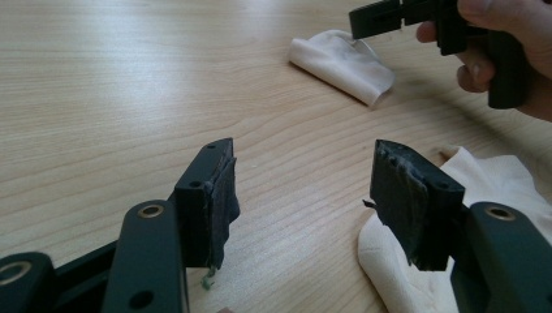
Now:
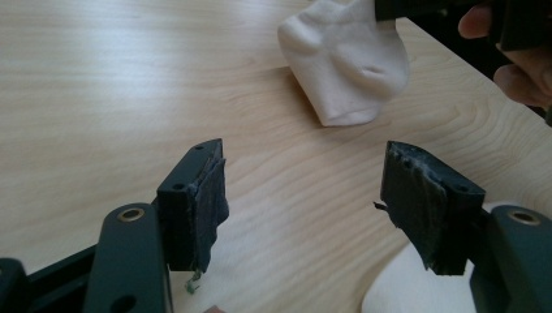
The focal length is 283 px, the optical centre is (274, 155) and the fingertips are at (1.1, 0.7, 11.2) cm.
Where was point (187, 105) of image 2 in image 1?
[194, 78]
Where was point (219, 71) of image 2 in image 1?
[222, 48]
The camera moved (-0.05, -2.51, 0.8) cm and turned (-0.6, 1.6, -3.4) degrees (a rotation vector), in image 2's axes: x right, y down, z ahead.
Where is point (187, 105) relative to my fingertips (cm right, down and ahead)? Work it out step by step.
Same point in image 1: (194, 78)
Lens distortion: small
With the camera's turn undone = (194, 78) rotated by (0.6, -1.6, 3.4) degrees = (190, 69)
Parallax in y = 69 - 105 = -36 px
Pixels from centre = 69 - 155 = -86 px
Depth = (focal length * move down - pixels from centre * move ahead) / parallax = (283 * (-2.51) - (-86) * 0.8) / (-36) = (-710.33 - (-68.8)) / (-36) = -641.53 / (-36) = 17.8 cm
Right of the camera = (x - centre x) * depth / focal length = (187 - 274) * 17.8 / 283 = -5.5 cm
Down from the camera = (y - centre y) * depth / focal length = (105 - 155) * 17.8 / 283 = -3.1 cm
From the fingertips = (right, down, depth) - fingertips = (-5.5, -3.1, 17.8) - (1.1, 0.7, 11.2) = (-6.6, -3.8, 6.6) cm
Would the fingertips close on that exact spot? no
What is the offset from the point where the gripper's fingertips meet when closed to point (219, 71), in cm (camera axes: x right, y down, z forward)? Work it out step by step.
Same point in image 1: (222, 48)
Lens distortion: small
With the camera's turn undone = (222, 48) rotated by (0.6, -1.6, 3.4) degrees = (220, 41)
Parallax in y = 41 - 71 = -30 px
Pixels from centre = 41 - 155 = -114 px
Depth = (focal length * move down - pixels from centre * move ahead) / parallax = (283 * (-2.51) - (-114) * 0.8) / (-30) = (-710.33 - (-91.2)) / (-30) = -619.13 / (-30) = 20.6 cm
Right of the camera = (x - centre x) * depth / focal length = (219 - 274) * 20.6 / 283 = -4.0 cm
Down from the camera = (y - centre y) * depth / focal length = (71 - 155) * 20.6 / 283 = -6.1 cm
From the fingertips = (right, down, depth) - fingertips = (-4.0, -6.1, 20.6) - (1.1, 0.7, 11.2) = (-5.1, -6.8, 9.4) cm
Would the fingertips close on that exact spot? no
